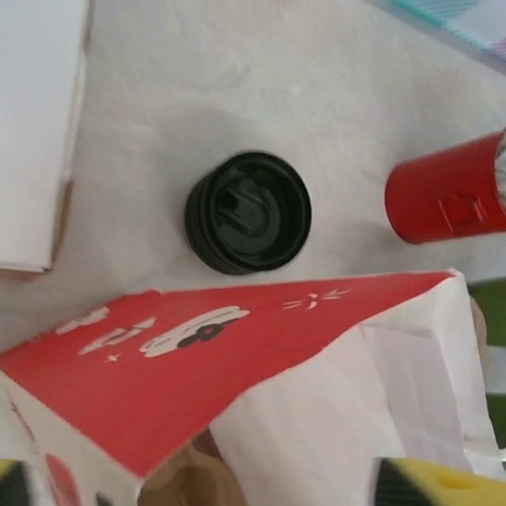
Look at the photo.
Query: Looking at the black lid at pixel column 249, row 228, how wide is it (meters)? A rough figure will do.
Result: 0.10
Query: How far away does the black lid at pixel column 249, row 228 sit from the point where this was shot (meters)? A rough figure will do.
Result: 0.38
